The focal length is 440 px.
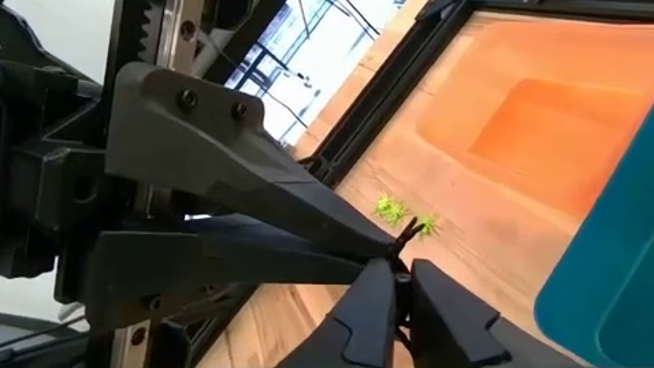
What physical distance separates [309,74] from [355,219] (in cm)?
311.6

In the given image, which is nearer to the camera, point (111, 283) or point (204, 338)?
point (111, 283)

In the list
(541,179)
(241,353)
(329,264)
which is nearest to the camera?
(329,264)

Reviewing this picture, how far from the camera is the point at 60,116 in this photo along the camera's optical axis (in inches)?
5.24

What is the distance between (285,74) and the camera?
329.0 centimetres

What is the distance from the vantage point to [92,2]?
8.312 feet

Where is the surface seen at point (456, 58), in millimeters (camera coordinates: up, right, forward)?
(152, 157, 531)

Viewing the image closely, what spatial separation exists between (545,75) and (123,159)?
396mm

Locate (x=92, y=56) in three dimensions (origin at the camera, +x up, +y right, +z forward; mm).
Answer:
(709, -1306, 2617)

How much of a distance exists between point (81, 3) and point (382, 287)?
2.944 meters

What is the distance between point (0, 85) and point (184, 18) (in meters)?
0.052

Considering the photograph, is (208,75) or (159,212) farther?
(208,75)

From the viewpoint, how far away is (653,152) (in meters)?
0.253

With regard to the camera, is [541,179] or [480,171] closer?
[541,179]

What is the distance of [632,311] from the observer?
25.2 cm

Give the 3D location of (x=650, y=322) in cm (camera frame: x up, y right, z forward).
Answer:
(-8.2, 19.2, 24.3)

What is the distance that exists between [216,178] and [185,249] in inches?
0.85

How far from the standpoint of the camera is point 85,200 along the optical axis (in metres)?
0.124

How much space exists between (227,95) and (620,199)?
0.238 m

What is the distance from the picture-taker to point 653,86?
12.22 inches

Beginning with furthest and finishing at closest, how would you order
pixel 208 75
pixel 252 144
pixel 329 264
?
pixel 208 75 → pixel 252 144 → pixel 329 264

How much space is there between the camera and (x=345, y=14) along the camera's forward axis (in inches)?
127.67

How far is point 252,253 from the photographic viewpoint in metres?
0.121
